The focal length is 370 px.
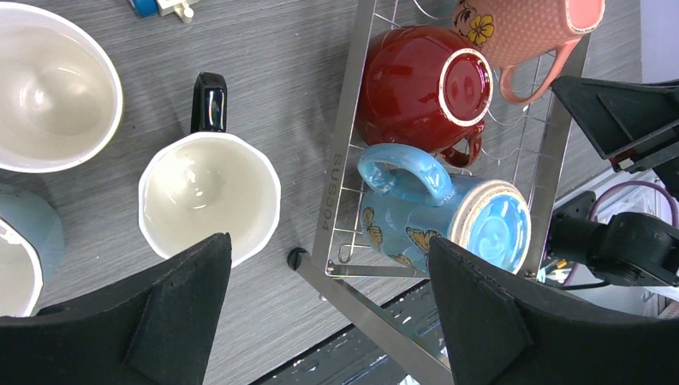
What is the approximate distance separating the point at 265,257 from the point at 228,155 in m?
0.141

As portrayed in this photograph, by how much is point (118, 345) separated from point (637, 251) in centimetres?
53.1

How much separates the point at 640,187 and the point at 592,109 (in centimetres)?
47.9

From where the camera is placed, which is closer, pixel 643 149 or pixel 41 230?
pixel 41 230

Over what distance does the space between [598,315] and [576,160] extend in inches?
23.48

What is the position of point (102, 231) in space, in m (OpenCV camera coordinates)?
(-0.189, 0.031, 0.290)

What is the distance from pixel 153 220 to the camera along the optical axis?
210 millimetres

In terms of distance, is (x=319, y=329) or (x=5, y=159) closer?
(x=5, y=159)

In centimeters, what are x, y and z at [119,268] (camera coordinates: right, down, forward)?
(-18.1, 6.3, 29.9)

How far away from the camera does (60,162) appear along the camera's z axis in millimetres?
195

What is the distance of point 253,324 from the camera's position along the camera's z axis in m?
0.361

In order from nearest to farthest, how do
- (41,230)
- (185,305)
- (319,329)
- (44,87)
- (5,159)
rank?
(185,305)
(5,159)
(41,230)
(44,87)
(319,329)

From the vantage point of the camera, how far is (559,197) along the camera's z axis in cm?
56.2

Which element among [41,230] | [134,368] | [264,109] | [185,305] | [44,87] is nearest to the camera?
[134,368]

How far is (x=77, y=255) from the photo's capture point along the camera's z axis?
0.284 meters

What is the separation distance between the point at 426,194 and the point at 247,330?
0.730 ft

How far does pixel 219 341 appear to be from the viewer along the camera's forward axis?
348 mm

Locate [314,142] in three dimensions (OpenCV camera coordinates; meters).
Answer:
(-0.024, -0.049, 0.363)

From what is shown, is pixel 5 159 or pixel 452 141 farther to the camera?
pixel 452 141

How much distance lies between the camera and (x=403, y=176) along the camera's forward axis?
301 millimetres

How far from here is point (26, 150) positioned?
0.210 meters

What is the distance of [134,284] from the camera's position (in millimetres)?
90

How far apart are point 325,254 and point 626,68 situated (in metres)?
0.607
